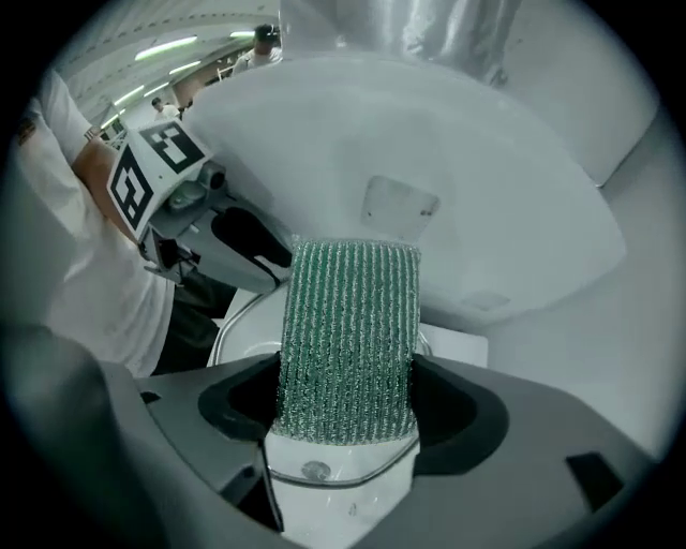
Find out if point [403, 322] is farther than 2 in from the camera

Yep

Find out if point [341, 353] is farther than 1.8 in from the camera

Yep

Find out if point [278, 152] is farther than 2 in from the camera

Yep

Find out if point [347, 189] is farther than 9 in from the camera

Nope

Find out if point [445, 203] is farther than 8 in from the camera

Nope

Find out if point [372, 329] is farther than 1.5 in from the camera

Yep

